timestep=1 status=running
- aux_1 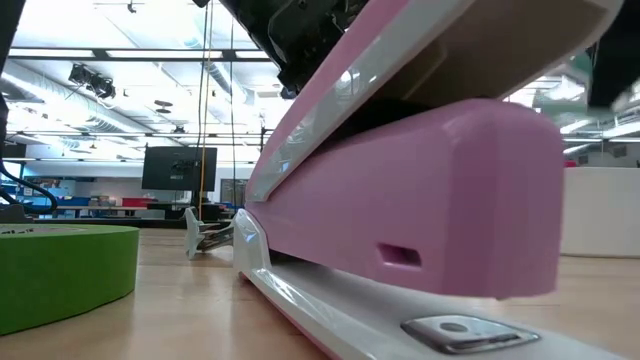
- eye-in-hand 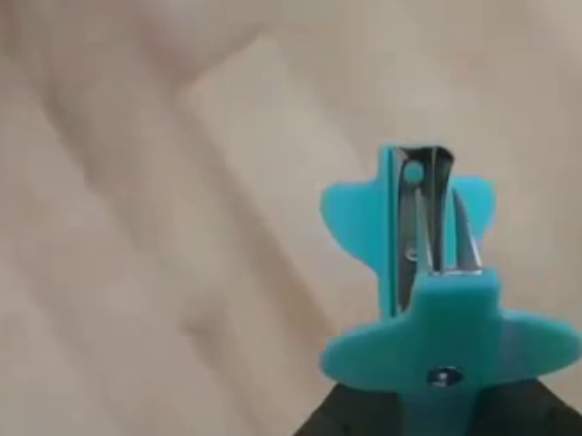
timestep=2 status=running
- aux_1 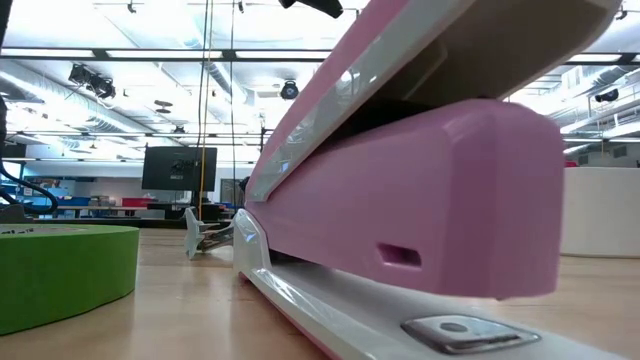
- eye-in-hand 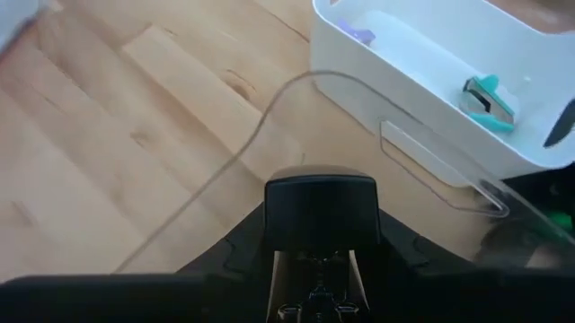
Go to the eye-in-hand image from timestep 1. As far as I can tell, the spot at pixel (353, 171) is 23 cm from the camera.
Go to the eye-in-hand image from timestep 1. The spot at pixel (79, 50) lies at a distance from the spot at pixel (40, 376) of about 13 cm.
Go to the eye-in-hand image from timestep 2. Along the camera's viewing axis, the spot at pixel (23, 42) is 28 cm out.
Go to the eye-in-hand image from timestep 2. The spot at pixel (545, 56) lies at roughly 24 cm from the camera.
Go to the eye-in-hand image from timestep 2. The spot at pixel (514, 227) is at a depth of 23 cm.
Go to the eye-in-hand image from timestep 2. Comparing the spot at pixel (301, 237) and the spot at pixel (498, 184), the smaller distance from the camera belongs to the spot at pixel (301, 237).
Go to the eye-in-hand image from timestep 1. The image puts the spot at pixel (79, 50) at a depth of 25 cm.
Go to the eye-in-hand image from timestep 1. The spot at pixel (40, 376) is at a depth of 24 cm.
